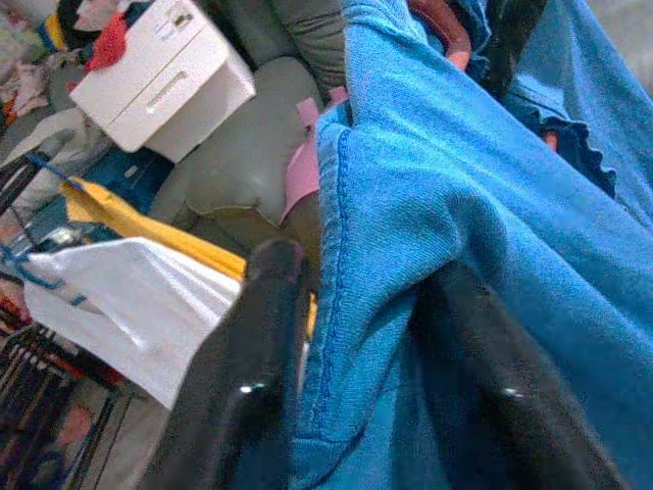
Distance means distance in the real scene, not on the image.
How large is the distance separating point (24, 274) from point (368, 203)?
717 mm

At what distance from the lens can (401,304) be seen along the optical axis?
0.08 m

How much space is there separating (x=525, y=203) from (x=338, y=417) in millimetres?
76

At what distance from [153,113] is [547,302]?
3.592 feet

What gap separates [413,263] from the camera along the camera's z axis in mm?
78

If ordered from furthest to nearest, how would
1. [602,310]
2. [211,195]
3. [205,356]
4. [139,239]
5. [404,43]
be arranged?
[211,195]
[139,239]
[404,43]
[602,310]
[205,356]

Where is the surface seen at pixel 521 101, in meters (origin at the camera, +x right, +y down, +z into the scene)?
(0.119, -0.088, 0.254)

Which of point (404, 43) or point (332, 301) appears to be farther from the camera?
point (404, 43)

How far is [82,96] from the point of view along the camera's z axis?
993 mm

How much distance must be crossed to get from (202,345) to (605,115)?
0.29 metres

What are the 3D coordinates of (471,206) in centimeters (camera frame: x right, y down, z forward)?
(2.9, -0.8, 8.4)

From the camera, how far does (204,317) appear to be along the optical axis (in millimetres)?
616

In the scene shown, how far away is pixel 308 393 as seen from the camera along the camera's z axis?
7.2 centimetres

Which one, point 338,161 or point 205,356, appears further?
point 338,161

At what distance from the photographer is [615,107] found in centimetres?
26.1

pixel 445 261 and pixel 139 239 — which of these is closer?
pixel 445 261

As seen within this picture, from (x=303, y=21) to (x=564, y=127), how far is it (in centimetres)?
101.2

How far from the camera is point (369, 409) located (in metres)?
0.08

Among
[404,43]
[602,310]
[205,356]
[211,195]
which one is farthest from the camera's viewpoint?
[211,195]

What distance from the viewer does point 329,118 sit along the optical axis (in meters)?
0.11

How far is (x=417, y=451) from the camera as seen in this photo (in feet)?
0.25

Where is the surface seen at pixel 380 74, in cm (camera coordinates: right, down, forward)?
(1.4, -4.7, 11.3)

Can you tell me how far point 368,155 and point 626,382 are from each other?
0.239 feet
